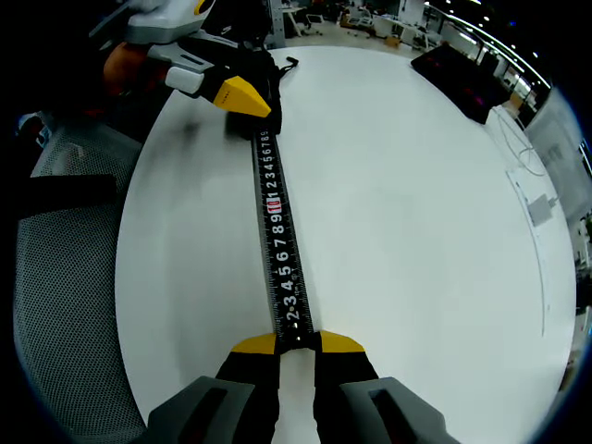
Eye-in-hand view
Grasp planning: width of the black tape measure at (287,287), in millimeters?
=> My estimate is 22 mm.
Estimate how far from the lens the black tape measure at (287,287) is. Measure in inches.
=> Depth: 4.6 in.
